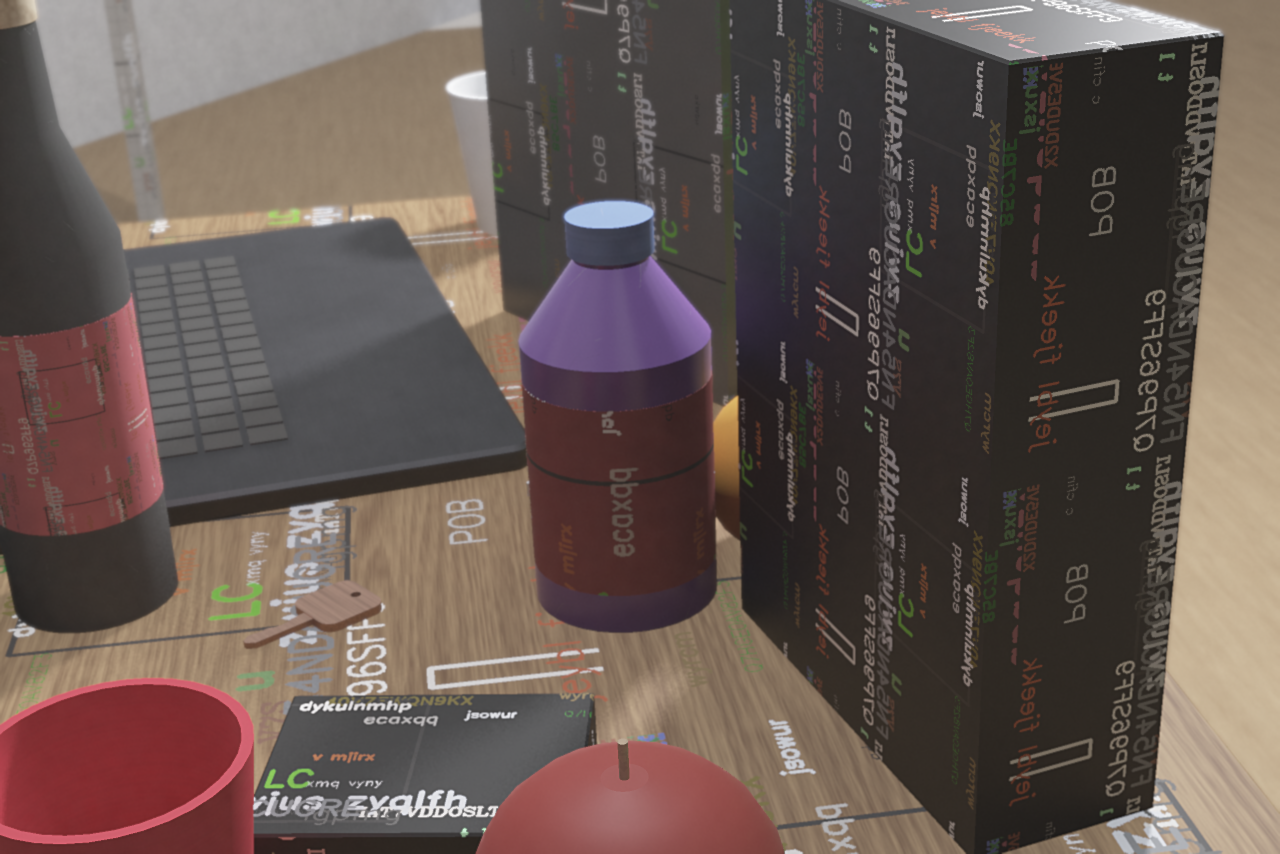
### how far away is the laptop located at column 309, row 371 from the camera in this shot
approx. 83.8 centimetres

### Estimate the camera's range to the bottle located at column 619, row 433.
approx. 60.0 centimetres

### Give the depth of the box located at column 407, row 768 relative to the camera.
approx. 51.2 centimetres

### what is distance between the key located at column 324, row 612 and the spot at column 125, row 806
approx. 18.1 centimetres

### Give me the range from the camera to the key located at column 324, row 612.
approx. 64.7 centimetres

### Out of the spot at column 920, row 418 and the spot at column 1269, row 213, which is closer in?
the spot at column 920, row 418

### distance the bottle located at column 619, row 433 and the box located at column 407, row 768
approx. 14.3 centimetres

